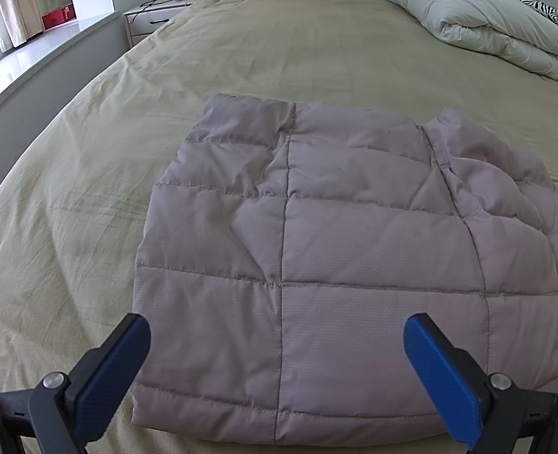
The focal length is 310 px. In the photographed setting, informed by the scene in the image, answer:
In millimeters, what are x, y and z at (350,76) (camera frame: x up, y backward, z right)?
(275, -507, 132)

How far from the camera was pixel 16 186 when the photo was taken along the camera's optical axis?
31.8 centimetres

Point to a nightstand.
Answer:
[159, 12]

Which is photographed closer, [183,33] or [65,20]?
[183,33]

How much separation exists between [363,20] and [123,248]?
967 mm

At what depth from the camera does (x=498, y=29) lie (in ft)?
2.12

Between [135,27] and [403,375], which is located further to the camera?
[135,27]

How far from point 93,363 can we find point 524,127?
2.383 feet

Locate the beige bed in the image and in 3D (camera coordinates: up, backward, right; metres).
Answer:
(274, 43), at (0.414, -0.609, -0.008)

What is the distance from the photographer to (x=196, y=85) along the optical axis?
46.5cm

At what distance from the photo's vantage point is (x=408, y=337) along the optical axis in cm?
10.5

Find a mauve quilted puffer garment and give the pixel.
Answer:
(340,259)

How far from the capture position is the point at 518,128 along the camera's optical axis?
0.46 metres

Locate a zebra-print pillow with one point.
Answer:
(546,7)

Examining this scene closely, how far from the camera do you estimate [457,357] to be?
0.252ft

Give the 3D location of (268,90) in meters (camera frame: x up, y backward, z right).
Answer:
(0.215, -0.457, -0.016)

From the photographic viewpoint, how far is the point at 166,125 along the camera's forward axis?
0.38m

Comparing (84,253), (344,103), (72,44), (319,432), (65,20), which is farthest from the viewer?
(65,20)

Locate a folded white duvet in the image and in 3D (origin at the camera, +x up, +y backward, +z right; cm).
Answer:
(491, 17), at (64.9, -62.2, 66.4)

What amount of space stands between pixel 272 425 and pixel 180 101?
17.14 inches

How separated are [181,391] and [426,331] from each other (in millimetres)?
142

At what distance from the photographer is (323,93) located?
45.6 centimetres
